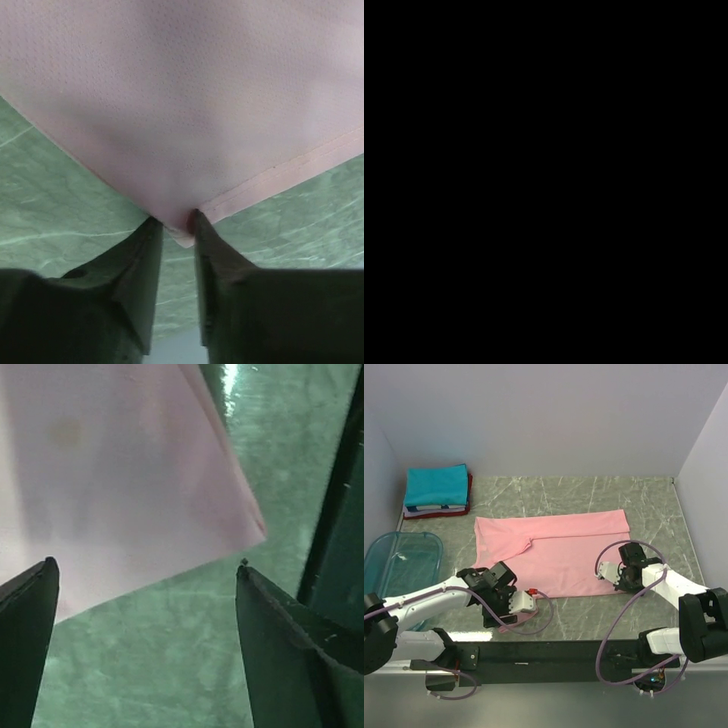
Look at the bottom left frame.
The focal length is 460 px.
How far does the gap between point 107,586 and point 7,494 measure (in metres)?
0.052

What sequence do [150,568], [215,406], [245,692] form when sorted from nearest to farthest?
[215,406]
[150,568]
[245,692]

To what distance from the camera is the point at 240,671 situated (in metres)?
0.217

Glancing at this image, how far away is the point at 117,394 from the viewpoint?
135 millimetres

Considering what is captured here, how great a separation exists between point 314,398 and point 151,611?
0.336 ft

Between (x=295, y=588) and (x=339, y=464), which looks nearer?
(x=339, y=464)

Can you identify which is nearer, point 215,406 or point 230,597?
point 215,406

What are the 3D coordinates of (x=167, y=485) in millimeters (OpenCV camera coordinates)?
(-5, -21, 155)

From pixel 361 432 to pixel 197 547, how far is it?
0.069 m

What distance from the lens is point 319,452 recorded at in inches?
6.06

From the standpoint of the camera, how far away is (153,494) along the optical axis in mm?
157

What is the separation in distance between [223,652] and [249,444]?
10.0 centimetres

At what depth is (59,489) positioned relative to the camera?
0.497 ft

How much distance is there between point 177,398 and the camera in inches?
5.43

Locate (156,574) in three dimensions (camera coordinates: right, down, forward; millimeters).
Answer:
(-10, 11, 177)

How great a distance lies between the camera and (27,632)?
0.117 meters

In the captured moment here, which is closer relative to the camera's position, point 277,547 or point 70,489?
point 70,489

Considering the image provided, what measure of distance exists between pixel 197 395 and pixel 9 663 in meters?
0.092

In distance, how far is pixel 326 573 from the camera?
18.3 centimetres

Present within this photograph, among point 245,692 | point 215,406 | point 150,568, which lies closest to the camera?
point 215,406

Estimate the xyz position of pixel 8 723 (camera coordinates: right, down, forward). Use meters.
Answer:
(-0.041, 0.042, 0.107)

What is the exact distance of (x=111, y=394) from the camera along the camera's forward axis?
135 millimetres

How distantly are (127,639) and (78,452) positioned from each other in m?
0.088
